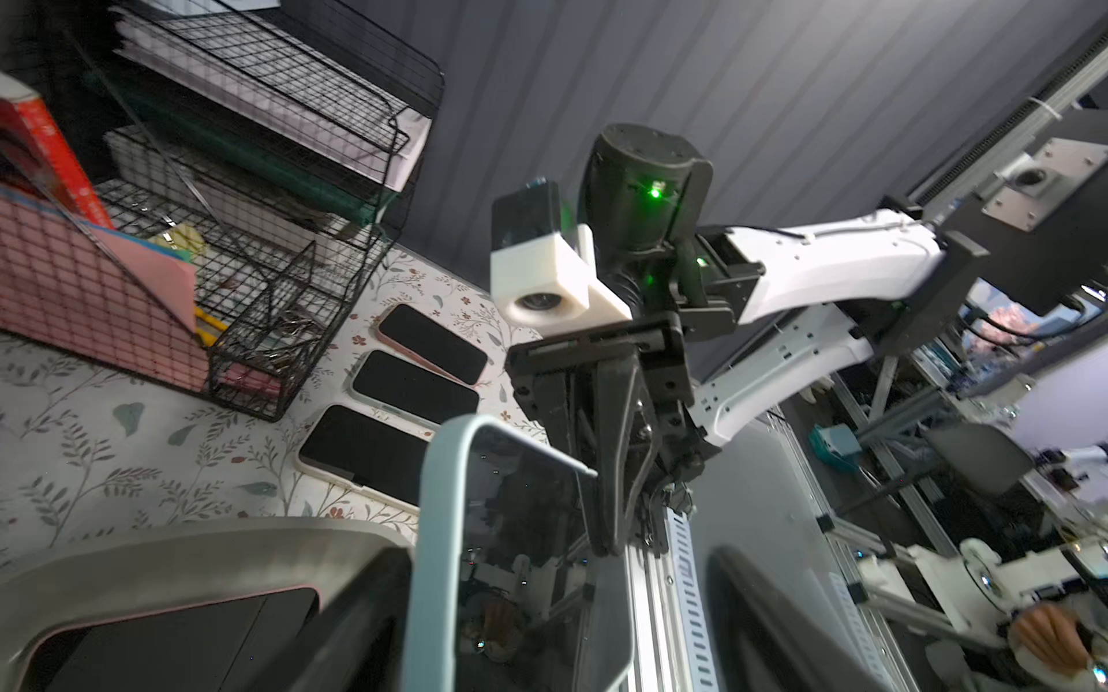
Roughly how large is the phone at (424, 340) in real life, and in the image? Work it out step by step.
Physical size: about 14.7 cm
Edges: (383, 316), (481, 373)
Size in the image = sqrt((481 - 383)^2 + (373 - 316)^2) = 113 px
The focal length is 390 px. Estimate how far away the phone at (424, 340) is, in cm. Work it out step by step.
Depth = focal length * physical size / size in the image = 390 * 14.7 / 113 = 50.7 cm
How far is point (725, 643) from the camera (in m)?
0.086
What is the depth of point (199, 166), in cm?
43.7
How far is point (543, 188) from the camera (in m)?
0.138
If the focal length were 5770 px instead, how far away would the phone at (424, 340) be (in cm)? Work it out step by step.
Depth = focal length * physical size / size in the image = 5770 * 14.7 / 113 = 750.6 cm
